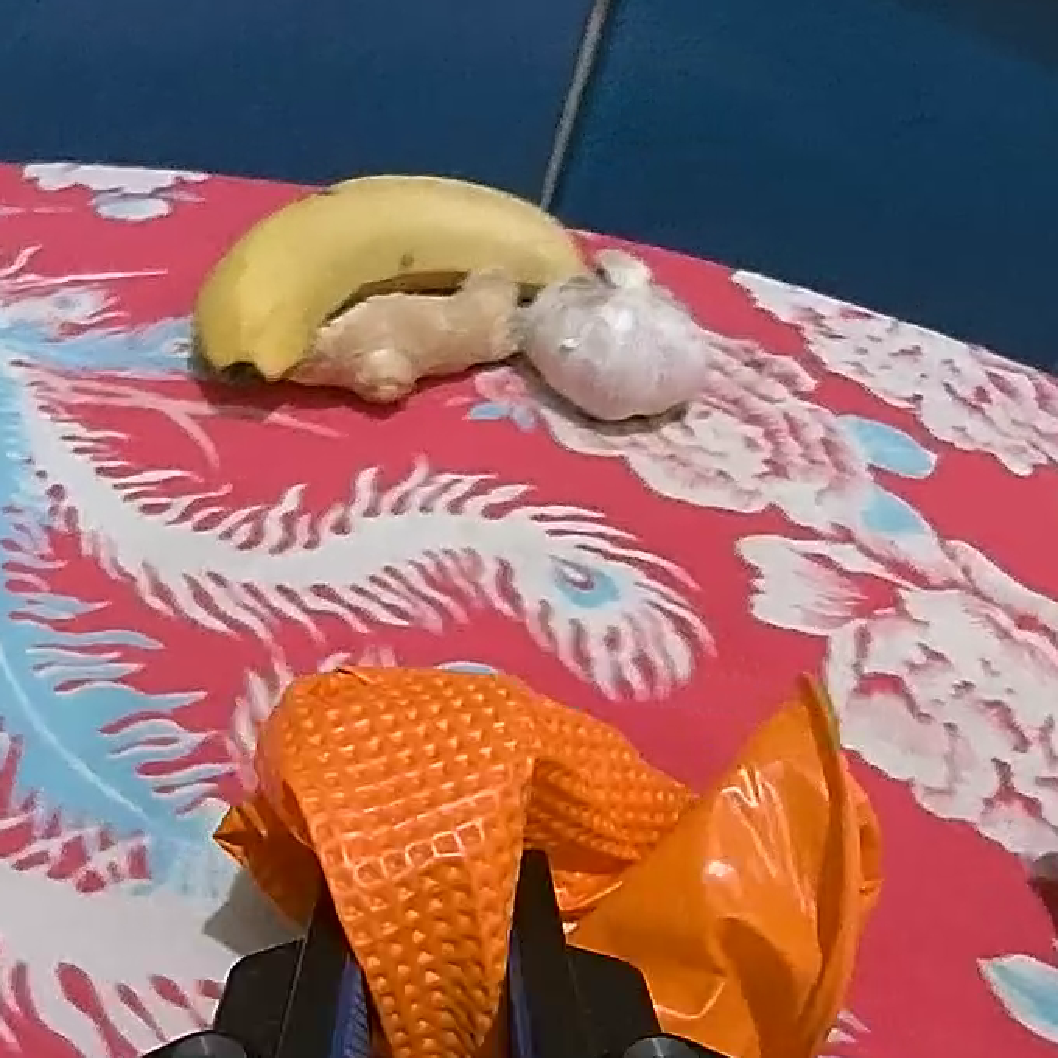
Prompt: If this photo were flipped left to right, would the garlic bulb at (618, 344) appear to the right or left of the banana?
Response: left

Prompt: If the banana stays put and the garlic bulb is nudged sideways toward it, is the garlic bulb nudged right or left?
Response: left

